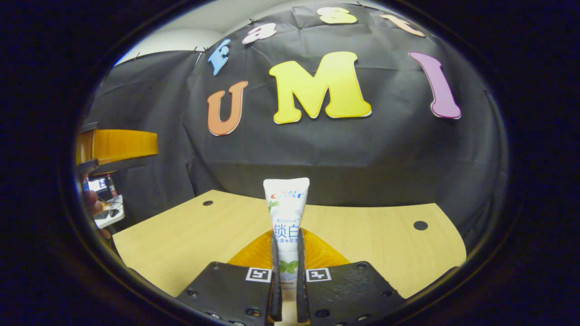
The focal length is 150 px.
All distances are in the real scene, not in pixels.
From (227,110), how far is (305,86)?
15.38 inches

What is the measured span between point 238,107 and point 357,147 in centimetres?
53.9

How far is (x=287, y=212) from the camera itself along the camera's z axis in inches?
5.43

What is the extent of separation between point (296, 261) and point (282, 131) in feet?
1.595

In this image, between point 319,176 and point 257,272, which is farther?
point 319,176

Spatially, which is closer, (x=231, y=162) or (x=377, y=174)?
(x=377, y=174)

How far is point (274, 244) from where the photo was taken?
0.363ft

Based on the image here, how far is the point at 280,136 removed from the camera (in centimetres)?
52.9

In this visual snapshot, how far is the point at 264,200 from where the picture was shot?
552 mm

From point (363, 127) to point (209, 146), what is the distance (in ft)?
2.306

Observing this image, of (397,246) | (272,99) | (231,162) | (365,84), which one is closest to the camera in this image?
(397,246)

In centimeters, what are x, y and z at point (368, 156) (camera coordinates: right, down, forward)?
(24.5, -3.8, 41.4)

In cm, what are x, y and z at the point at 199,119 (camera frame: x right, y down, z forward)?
(-52.9, -31.5, 68.5)

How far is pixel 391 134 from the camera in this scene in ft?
1.198

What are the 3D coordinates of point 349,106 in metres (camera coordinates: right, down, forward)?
(0.189, -0.224, 0.408)

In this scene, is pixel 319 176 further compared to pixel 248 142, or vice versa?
pixel 248 142

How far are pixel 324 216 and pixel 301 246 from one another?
1.136 ft

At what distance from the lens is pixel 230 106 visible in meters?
0.601

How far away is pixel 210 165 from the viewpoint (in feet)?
2.222

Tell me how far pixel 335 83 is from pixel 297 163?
355 mm

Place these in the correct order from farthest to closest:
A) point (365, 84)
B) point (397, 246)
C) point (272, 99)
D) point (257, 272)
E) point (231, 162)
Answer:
point (231, 162)
point (272, 99)
point (365, 84)
point (397, 246)
point (257, 272)

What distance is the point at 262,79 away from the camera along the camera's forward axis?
520 millimetres

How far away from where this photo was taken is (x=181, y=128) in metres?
0.694
